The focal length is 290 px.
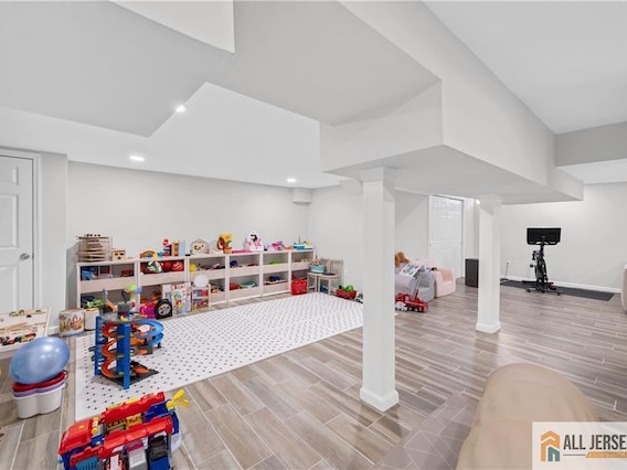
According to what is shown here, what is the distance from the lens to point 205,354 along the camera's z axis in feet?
10.7

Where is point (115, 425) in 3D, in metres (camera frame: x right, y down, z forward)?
(-1.20, 1.16, 1.80)

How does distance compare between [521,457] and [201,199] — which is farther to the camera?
[201,199]

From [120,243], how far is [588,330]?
284 inches

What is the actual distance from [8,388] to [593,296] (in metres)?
8.81

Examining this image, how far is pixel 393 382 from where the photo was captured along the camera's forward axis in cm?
236

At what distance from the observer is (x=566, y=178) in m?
3.56

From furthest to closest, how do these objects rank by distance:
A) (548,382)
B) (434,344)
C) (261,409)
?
(434,344)
(261,409)
(548,382)

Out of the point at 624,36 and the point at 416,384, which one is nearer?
the point at 624,36

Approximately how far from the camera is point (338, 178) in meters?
5.41

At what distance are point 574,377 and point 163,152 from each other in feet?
17.2

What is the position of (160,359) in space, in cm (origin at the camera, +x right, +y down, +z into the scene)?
(-164, 133, 317)

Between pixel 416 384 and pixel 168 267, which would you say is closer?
pixel 416 384

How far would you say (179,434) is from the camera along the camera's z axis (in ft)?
6.29

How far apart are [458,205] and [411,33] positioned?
24.5 feet

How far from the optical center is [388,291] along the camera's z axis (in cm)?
222

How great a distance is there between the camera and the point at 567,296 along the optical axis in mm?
5711

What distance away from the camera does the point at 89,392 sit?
2586 millimetres

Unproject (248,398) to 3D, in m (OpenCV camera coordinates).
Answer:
(-0.54, 1.36, 2.44)

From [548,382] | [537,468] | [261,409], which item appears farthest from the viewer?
[261,409]

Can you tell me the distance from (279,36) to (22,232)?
4411 mm

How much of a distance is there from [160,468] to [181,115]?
259cm

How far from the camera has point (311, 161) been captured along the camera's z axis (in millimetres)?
4298
